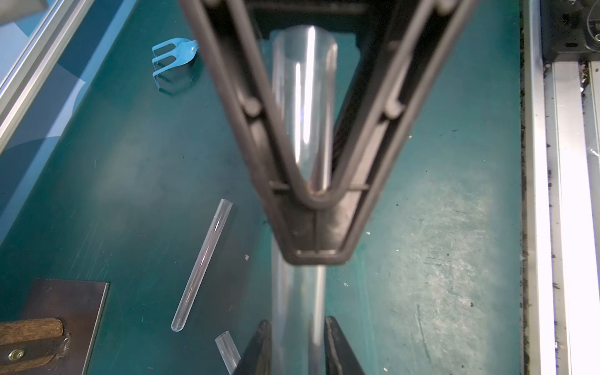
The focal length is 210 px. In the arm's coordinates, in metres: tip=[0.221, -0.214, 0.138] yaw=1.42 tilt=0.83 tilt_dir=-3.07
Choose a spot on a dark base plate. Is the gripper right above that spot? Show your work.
Dark base plate: at (62, 312)
Where the gripper would land: (325, 301)
Error right in the picture ≈ -0.341 m
Error up in the picture ≈ -0.016 m
Picture right, in the arm's axes = (cos(yaw), sin(yaw)) = (cos(1.42), sin(1.42)) = (0.150, 0.989)
Picture up, in the arm's axes = (-sin(yaw), cos(yaw)) = (-0.989, 0.150)
Move = error right × picture right + error up × picture up = -0.341 × (0.150, 0.989) + (-0.016) × (-0.989, 0.150) = (-0.035, -0.340) m
Target = tip + move = (0.221, -0.214) + (-0.035, -0.340) = (0.186, -0.554) m
Length of the move = √((-0.035)² + (-0.340)²) = 0.342 m
Lined up (within 0.02 m)? 0.342 ≥ 0.02, so no
